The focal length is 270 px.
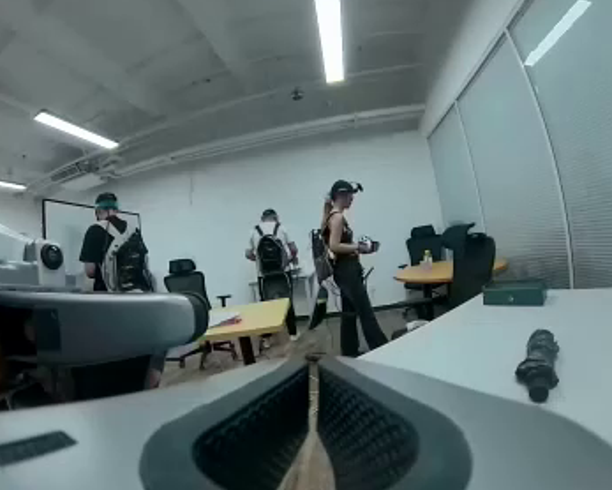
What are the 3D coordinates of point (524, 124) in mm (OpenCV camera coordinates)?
(1464, -781, 1351)

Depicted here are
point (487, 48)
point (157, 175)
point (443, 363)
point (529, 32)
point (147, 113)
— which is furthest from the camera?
point (157, 175)

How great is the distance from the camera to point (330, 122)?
305.7 cm

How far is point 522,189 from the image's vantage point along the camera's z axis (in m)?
1.544

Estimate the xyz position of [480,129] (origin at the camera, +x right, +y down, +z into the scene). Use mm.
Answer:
(1511, -977, 1904)

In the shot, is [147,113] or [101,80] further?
[147,113]

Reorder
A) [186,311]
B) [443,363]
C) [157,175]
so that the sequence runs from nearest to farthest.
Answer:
[186,311] → [443,363] → [157,175]

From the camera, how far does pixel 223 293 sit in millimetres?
3752

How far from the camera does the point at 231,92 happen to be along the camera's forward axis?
3.466 m

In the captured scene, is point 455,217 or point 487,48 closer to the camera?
point 487,48

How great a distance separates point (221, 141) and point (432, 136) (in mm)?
2728

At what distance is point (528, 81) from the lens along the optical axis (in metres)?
1.183

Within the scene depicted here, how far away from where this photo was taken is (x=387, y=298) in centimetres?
337.9

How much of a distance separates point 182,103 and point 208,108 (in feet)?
3.102

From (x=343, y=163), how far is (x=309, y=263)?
1.440 meters

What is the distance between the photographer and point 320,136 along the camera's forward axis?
11.631ft

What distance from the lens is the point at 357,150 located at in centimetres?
345.8

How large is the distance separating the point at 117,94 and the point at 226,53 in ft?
5.382

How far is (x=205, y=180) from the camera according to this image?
3824 millimetres

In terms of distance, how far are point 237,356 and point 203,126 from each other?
338.7cm

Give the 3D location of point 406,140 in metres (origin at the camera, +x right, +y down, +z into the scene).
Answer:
(1.382, -1.430, 3.332)

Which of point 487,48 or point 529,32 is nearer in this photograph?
point 529,32

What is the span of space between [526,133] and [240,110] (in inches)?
141.19
